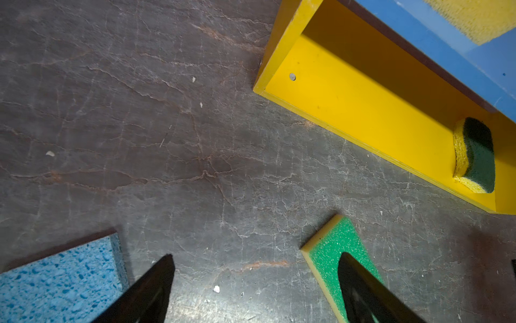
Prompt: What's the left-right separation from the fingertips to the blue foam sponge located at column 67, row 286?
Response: Something like 14.3 cm to the left.

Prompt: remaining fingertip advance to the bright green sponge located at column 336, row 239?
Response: Something like 8.7 cm.

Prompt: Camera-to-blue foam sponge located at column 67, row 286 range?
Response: Looks like 13.7 cm.

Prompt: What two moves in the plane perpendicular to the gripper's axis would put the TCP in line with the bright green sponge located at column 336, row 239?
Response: Shift 9.3 cm to the right and 8.4 cm down.

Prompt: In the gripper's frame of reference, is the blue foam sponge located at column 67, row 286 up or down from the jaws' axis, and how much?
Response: The gripper's vertical error to the blue foam sponge located at column 67, row 286, expressed in its own frame, is 5.4 cm down.

